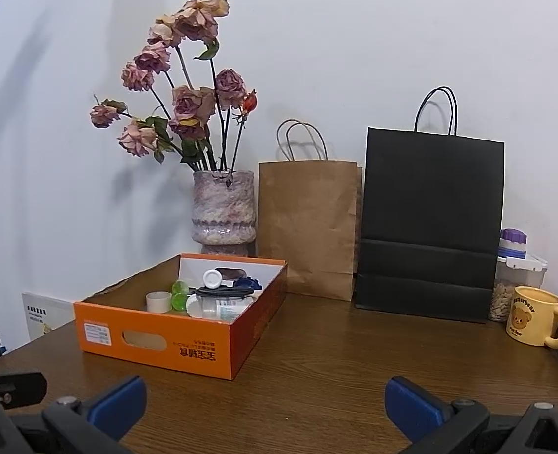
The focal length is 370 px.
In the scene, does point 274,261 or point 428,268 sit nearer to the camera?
point 428,268

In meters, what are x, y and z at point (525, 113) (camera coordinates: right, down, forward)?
(0.526, -0.270, 0.638)

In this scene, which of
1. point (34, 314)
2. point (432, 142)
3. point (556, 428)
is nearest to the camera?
point (556, 428)

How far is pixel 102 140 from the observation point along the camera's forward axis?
970mm

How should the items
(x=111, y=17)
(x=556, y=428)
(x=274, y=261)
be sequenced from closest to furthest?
(x=556, y=428) < (x=274, y=261) < (x=111, y=17)

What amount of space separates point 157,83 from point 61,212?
0.534 metres

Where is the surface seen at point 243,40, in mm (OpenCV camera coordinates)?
(-82, -459, 811)

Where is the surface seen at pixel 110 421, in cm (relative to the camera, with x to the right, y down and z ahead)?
(-5.0, 5.5, 8.7)

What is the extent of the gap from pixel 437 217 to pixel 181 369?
1.621 ft

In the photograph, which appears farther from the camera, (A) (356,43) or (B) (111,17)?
(B) (111,17)

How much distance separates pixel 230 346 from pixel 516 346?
0.466m

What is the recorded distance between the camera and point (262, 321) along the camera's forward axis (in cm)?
52.1

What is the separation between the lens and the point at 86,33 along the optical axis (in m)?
0.949

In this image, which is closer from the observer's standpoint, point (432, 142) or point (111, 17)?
point (432, 142)

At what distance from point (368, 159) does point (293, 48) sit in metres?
0.342

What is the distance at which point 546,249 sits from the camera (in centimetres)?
65.1

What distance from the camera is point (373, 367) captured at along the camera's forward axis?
1.438 feet

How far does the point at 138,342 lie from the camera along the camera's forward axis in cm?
41.3

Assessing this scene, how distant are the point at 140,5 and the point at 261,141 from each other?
59.1 cm

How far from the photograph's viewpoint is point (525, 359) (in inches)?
17.55

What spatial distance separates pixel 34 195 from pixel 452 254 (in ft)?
4.209

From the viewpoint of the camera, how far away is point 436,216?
2.030 feet

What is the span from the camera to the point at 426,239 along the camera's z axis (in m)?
0.626
